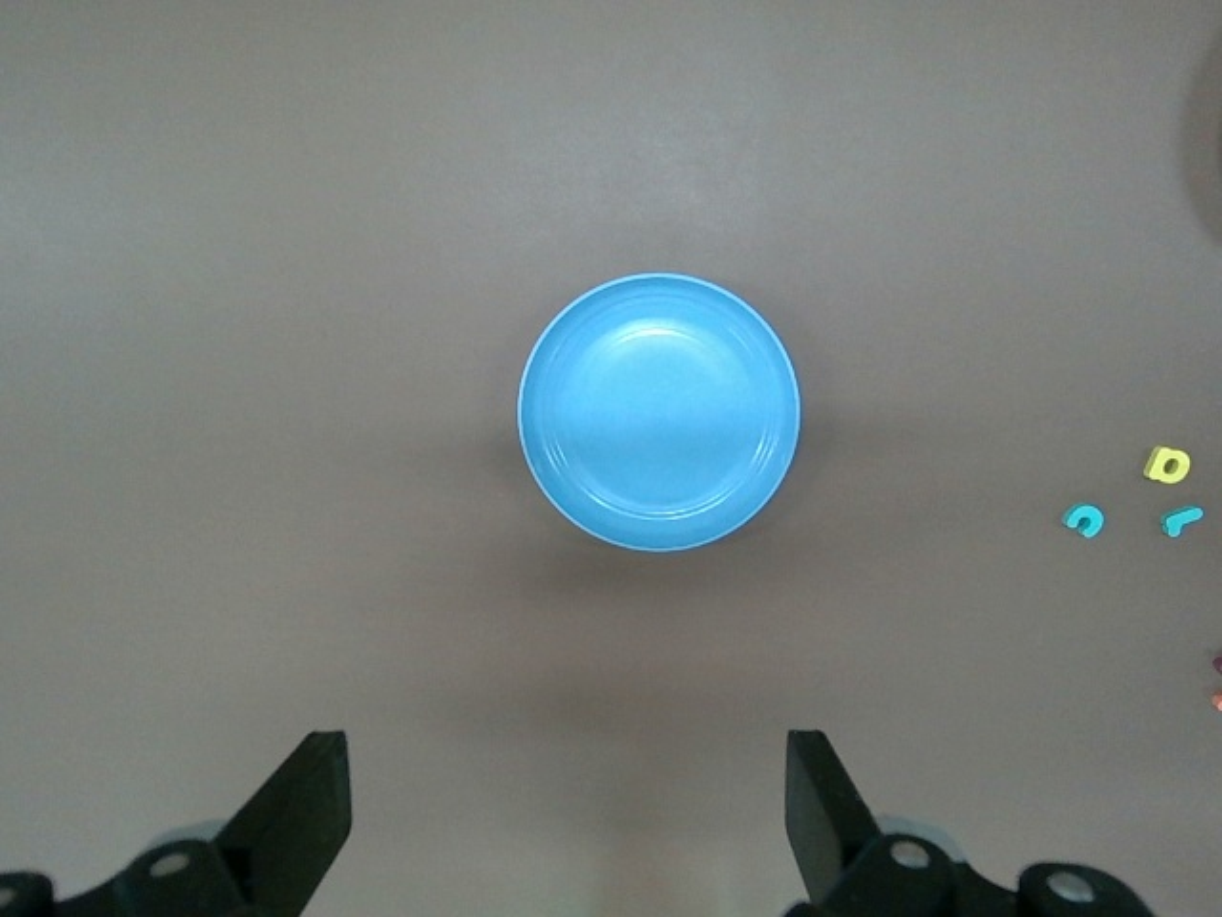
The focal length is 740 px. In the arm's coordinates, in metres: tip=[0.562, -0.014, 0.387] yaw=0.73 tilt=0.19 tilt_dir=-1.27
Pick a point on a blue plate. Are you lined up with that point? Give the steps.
Blue plate: at (659, 386)
Going straight down, the gripper lands at: (644, 412)
Error right in the picture ≈ 0.011 m
Error up in the picture ≈ 0.018 m
Picture right, in the arm's axes = (cos(yaw), sin(yaw)) = (cos(0.73), sin(0.73)) = (0.745, 0.667)
Picture up, in the arm's axes = (-sin(yaw), cos(yaw)) = (-0.667, 0.745)
Move = error right * picture right + error up * picture up = 0.011 * (0.745, 0.667) + 0.018 * (-0.667, 0.745) = (-0.004, 0.021) m
New position = tip + move = (0.562, -0.014) + (-0.004, 0.021) = (0.558, 0.007) m
Length of the move = sqrt((-0.004)^2 + 0.021^2) = 0.021 m
Lined up (within 0.02 m)? 0.021 >= 0.02, so no
